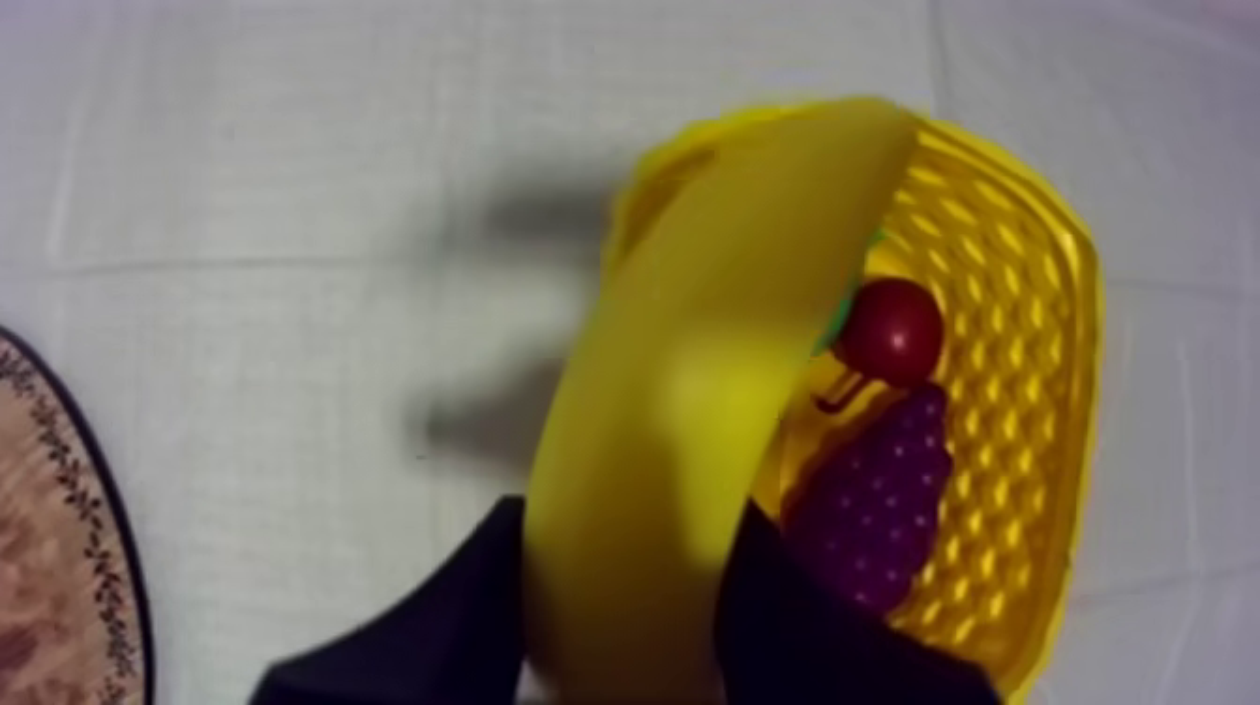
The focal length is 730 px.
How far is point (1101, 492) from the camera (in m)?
0.322
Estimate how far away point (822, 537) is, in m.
0.258
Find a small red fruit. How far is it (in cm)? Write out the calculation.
Pixel: (889, 327)
Endpoints: (875, 377), (917, 285)
Apparent size = √((917 − 875)² + (377 − 285)²) = 101 px
Real size ≈ 4.0 cm
Distance from the camera = focal length × real size ÷ apparent size = 730 × 4.0 ÷ 101 = 28.9 cm
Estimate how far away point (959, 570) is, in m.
0.271
